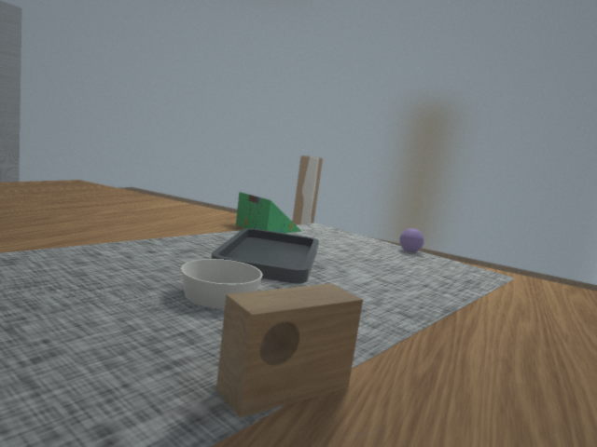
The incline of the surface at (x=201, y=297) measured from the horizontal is 77 degrees.
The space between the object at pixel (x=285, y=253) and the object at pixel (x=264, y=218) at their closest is 3.3 centimeters.
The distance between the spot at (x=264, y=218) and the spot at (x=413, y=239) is 21.0 centimeters.
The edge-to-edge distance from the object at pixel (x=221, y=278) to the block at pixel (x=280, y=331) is 9.3 centimeters.
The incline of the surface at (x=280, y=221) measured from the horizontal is 90 degrees.
